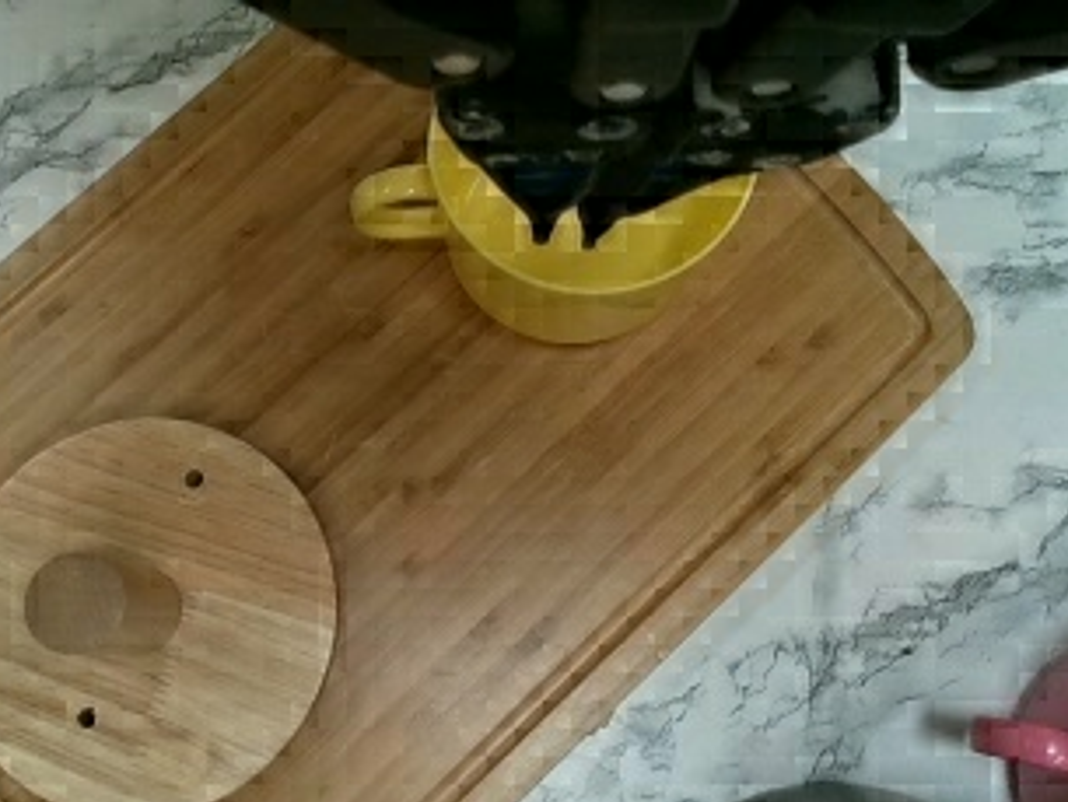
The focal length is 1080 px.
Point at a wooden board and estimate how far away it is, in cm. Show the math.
Position in the image: (555, 488)
Endpoints: (123, 163), (605, 718)
Apparent size = √((605 - 123)² + (718 - 163)²) = 735 px
Real size ≈ 29.4 cm
Distance from the camera = focal length × real size / apparent size = 1080 × 29.4 / 735 = 43.2 cm
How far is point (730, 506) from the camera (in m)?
0.405
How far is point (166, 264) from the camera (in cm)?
44.3
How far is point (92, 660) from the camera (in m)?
0.381
